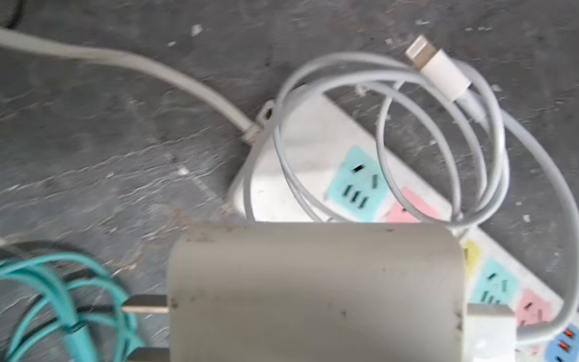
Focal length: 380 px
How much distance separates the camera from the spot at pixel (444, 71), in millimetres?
131 millimetres

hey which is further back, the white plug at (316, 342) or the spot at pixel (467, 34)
the spot at pixel (467, 34)

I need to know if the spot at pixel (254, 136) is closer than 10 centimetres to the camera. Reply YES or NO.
NO

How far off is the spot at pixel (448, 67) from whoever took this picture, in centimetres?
13.1 centimetres

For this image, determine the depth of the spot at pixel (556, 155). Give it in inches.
12.6 inches

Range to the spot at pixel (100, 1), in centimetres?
21.6 centimetres

